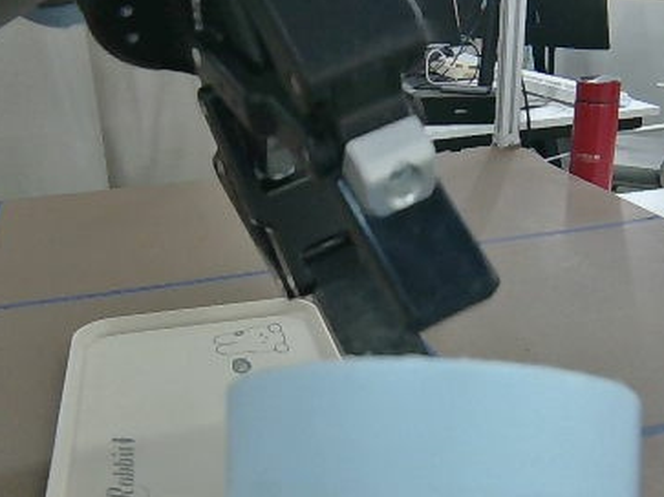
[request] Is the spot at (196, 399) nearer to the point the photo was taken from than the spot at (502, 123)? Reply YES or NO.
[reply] YES
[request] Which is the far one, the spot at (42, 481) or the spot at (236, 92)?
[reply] The spot at (42, 481)
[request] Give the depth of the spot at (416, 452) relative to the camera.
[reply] 10.7 centimeters
